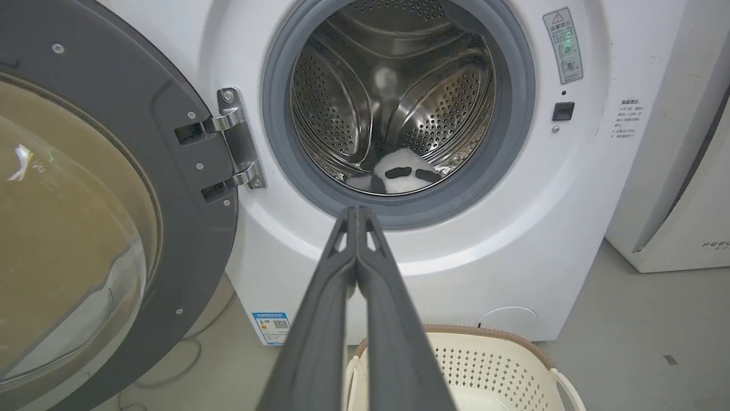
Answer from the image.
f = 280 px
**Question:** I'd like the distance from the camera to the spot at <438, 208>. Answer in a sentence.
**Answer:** The spot at <438, 208> has a depth from the camera of 16.4in.

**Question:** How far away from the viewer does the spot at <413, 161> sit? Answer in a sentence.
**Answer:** Looking through the camera, the spot at <413, 161> is about 21.9in away.

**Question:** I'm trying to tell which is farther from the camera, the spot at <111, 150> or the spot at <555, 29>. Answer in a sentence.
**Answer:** In terms of distance to the camera, between the spot at <111, 150> and the spot at <555, 29> the larger belongs to the spot at <555, 29>.

